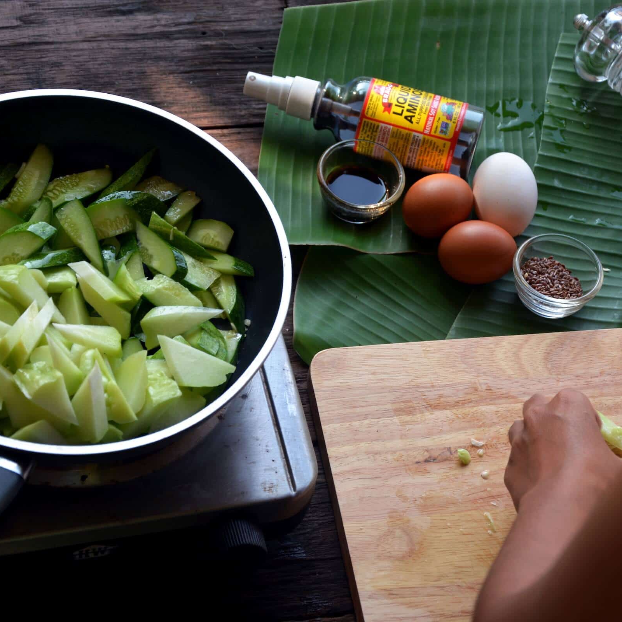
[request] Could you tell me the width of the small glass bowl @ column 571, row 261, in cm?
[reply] 6.1
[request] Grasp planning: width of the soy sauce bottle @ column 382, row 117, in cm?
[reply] 5.3
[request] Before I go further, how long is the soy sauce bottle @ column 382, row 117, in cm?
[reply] 17.0
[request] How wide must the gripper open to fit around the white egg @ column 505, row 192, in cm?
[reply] 4.3
